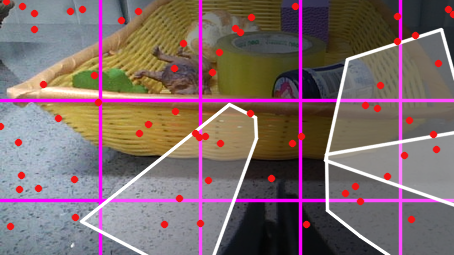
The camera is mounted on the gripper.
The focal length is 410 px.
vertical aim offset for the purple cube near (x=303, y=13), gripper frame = up by 1cm
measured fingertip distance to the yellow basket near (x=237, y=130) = 16cm
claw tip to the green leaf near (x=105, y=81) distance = 22cm
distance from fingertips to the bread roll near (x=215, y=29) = 41cm
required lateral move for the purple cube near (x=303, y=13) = right
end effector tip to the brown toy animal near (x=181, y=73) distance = 30cm
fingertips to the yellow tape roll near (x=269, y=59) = 27cm
